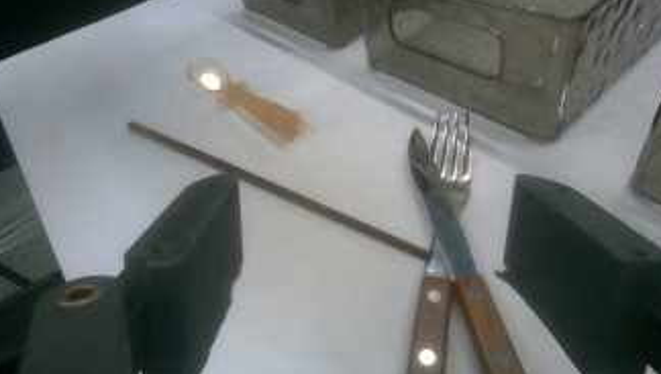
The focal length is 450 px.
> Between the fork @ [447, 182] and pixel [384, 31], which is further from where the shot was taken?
pixel [384, 31]
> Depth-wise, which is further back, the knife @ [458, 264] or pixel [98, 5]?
pixel [98, 5]
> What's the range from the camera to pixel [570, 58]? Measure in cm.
21.0
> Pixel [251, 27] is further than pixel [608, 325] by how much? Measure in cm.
34.6
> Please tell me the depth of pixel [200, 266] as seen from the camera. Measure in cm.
7.5
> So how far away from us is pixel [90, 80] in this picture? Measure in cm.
39.7
